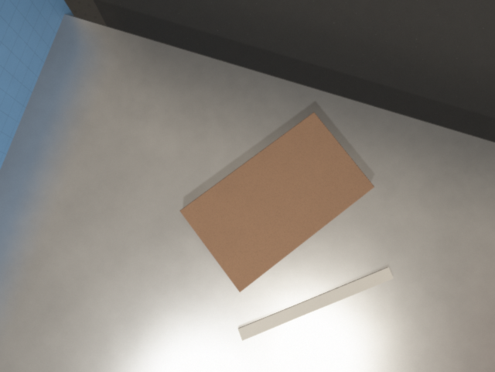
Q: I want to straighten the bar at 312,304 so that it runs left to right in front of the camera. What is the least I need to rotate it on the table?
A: 21 deg
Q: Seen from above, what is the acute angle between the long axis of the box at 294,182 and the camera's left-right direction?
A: 37 deg
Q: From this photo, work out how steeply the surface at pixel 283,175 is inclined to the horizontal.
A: 0 deg
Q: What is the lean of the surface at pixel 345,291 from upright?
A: 90 deg
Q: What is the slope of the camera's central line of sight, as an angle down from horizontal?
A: 80 deg
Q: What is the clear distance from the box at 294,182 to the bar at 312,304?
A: 3.9 centimeters
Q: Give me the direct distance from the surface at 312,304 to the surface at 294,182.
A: 14.5 centimeters
